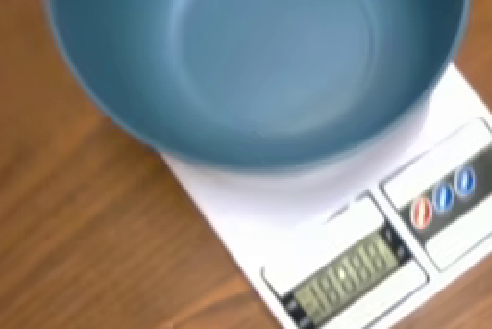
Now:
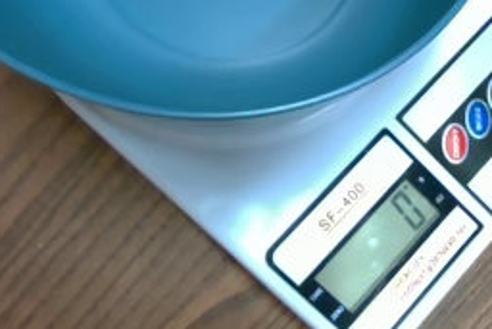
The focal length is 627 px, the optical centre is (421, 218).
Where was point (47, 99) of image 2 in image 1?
hidden
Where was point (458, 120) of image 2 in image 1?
[427, 195]
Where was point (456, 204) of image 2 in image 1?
[412, 259]
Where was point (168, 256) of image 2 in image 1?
[195, 258]
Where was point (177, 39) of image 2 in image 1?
[230, 107]
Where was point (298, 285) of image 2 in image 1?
[280, 296]
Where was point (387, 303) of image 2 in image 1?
[344, 323]
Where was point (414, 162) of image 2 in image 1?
[385, 221]
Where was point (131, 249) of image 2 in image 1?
[172, 247]
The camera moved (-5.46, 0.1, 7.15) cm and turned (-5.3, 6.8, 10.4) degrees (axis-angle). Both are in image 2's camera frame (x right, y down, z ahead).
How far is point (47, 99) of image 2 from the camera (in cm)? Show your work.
Same point in image 1: hidden, so can't triangulate
Depth ≈ 23.7 cm
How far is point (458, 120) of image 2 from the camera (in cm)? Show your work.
Same point in image 1: (427, 195)
Lens distortion: small
With the camera's turn undone = (427, 195) rotated by (5.3, -6.8, -10.4) degrees = (343, 143)
Shift in x = 343 − 458 = -115 px
Pixels from centre = 343 − 421 = -78 px
Depth = (focal length × move right − pixels from centre × move ahead) ÷ shift = (627 × (-5.46) − (-78) × 7.15) ÷ (-115) = (-3423.42 − (-557.7)) ÷ (-115) = -2865.72 ÷ (-115) = 24.9 cm
